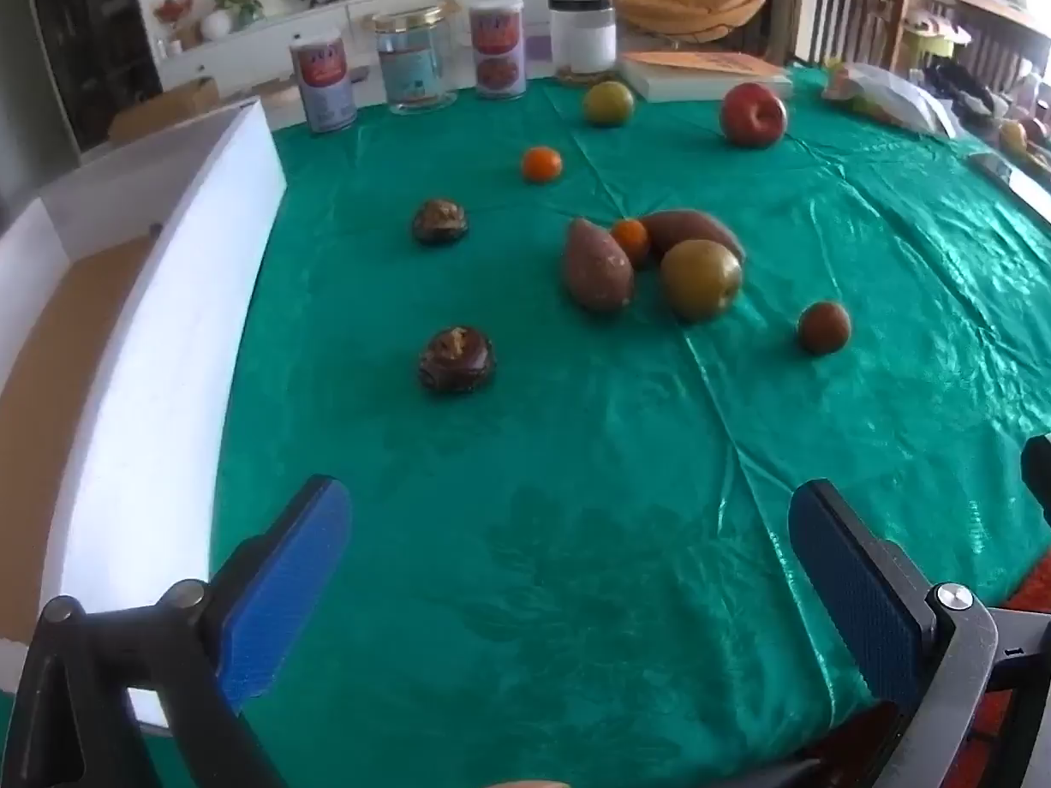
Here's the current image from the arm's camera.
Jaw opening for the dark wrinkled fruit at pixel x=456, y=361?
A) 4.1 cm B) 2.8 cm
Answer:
A) 4.1 cm
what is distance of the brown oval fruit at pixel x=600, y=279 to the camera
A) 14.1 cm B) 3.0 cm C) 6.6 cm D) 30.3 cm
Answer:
D) 30.3 cm
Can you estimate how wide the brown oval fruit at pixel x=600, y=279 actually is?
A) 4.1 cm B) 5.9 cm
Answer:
A) 4.1 cm
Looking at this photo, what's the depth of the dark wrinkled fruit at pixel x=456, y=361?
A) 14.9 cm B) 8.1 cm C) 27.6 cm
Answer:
C) 27.6 cm
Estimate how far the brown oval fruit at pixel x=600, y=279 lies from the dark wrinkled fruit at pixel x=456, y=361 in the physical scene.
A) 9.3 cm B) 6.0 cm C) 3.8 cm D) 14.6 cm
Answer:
A) 9.3 cm
